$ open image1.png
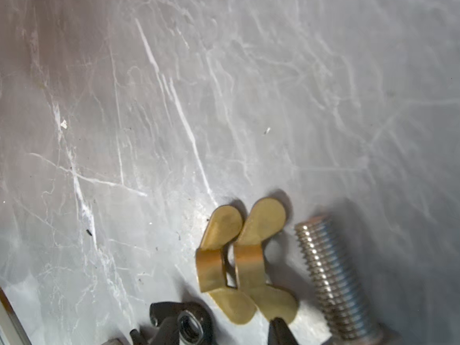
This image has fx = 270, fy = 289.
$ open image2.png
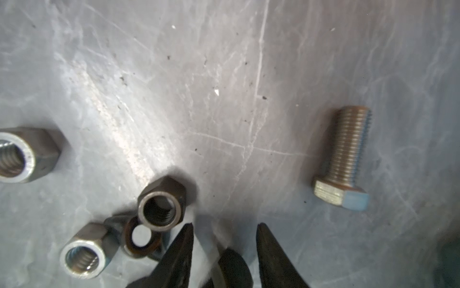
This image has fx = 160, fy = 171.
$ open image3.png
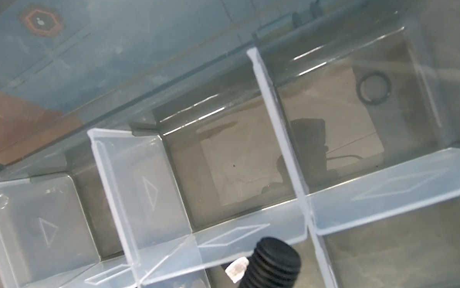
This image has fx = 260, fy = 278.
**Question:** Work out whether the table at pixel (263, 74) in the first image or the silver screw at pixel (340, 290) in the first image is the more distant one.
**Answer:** That would be the table.

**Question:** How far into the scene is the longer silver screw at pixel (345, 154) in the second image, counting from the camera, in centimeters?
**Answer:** 8.5 cm or so.

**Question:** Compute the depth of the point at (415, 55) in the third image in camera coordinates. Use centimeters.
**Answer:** About 12.3 cm.

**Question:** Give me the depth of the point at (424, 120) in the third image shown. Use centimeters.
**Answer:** The point at (424, 120) in the third image shown sits about 12.3 cm away.

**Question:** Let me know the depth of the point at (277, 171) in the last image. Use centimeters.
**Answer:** Estimated at 14.3 cm.

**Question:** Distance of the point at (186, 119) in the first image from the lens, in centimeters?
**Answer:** Maybe 13.3 cm.

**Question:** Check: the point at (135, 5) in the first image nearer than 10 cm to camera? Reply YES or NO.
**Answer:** NO

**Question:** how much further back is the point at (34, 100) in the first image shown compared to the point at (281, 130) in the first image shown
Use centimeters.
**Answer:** The point at (34, 100) in the first image shown is 9.6 cm farther back.

